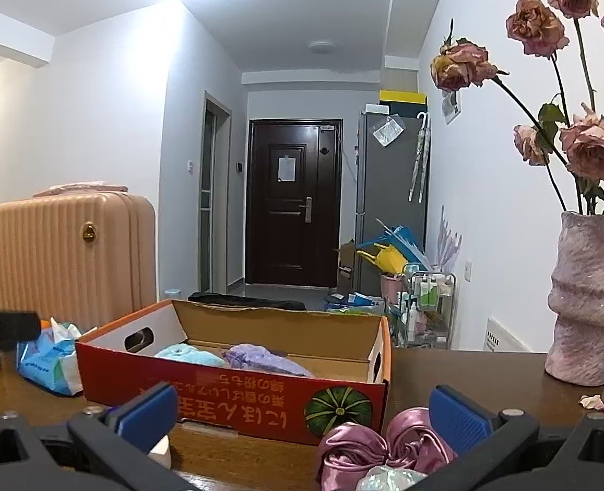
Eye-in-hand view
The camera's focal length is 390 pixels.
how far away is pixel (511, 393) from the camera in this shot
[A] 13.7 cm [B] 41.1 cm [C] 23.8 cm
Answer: B
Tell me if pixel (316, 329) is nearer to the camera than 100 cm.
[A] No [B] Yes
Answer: B
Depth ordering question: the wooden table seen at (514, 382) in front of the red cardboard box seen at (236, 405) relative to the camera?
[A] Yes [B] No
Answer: B
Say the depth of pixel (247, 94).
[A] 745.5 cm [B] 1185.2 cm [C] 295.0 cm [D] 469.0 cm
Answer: D
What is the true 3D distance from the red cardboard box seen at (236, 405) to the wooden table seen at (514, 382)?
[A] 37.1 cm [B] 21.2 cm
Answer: A
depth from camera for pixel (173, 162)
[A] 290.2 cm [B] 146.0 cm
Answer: A
